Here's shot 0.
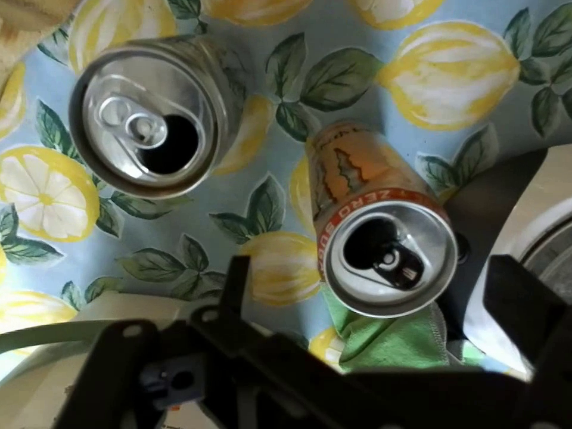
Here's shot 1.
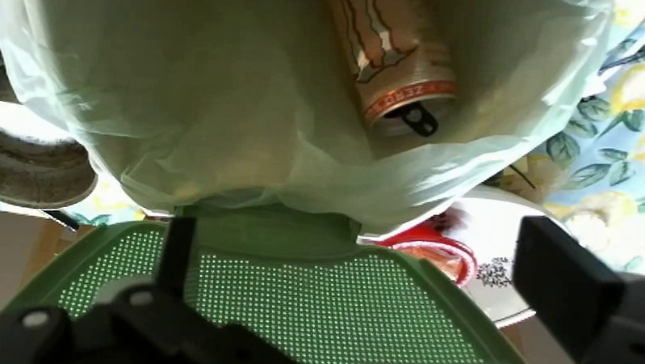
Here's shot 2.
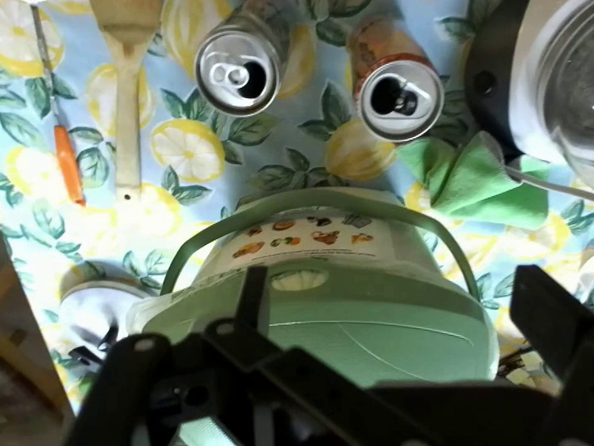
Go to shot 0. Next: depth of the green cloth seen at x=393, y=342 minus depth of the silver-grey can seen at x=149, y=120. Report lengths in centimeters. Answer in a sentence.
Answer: The green cloth seen at x=393, y=342 is farther by 17.4 centimetres.
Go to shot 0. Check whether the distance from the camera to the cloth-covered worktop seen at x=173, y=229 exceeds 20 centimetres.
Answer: Yep
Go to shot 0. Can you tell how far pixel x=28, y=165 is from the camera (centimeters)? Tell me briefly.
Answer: About 31.9 centimetres from the camera.
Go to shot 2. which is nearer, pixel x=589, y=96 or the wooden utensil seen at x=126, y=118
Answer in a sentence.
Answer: Pixel x=589, y=96 is nearer.
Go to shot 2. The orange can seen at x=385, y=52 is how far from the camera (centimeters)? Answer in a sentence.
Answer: It's 29.0 centimetres away.
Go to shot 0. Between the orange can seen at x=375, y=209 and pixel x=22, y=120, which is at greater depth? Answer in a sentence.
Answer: I'd go with pixel x=22, y=120.
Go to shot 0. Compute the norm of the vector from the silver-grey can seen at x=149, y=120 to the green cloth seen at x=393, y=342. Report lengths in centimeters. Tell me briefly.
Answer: roughly 25.2 centimetres
